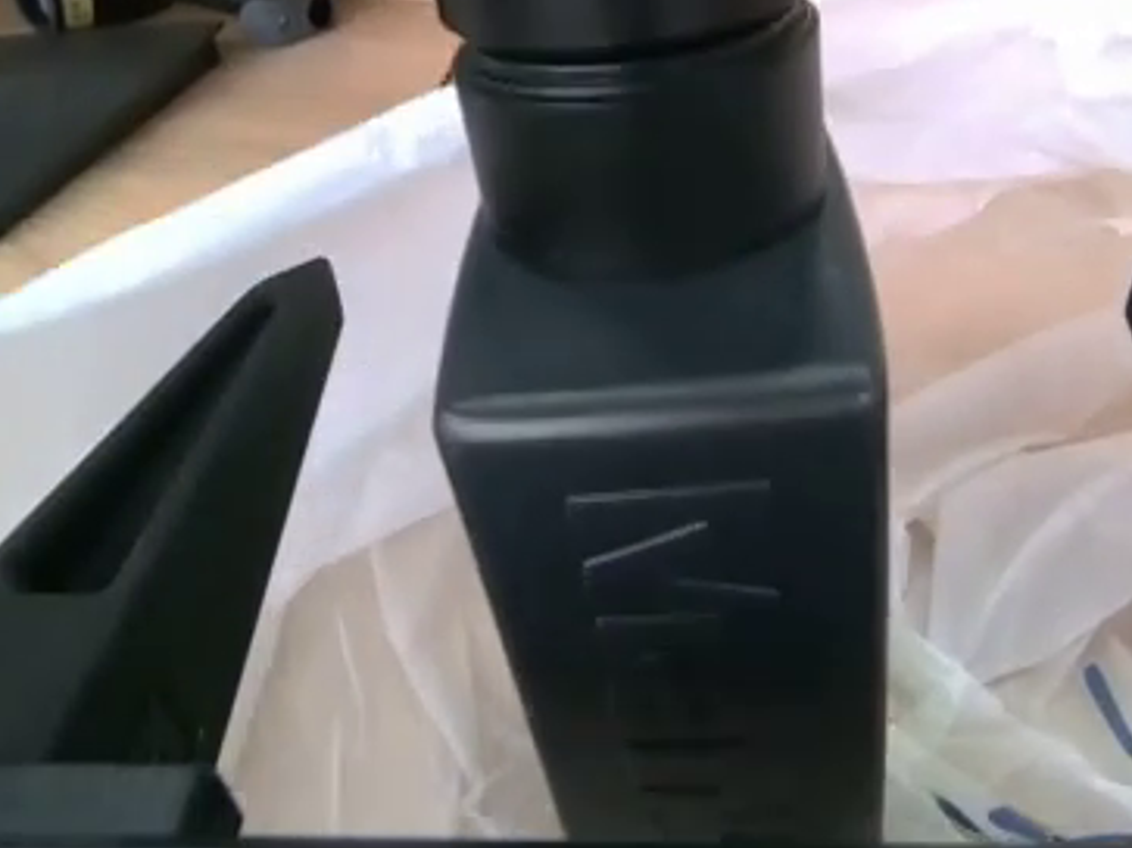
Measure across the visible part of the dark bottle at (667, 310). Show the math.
Real size ~ 3.5 cm
Edge pixels: (450, 322), (874, 300)
Apparent size = sqrt((874 - 450)**2 + (322 - 300)**2) = 425 px
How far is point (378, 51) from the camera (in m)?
0.44
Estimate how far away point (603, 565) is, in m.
0.08
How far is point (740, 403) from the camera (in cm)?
7.5
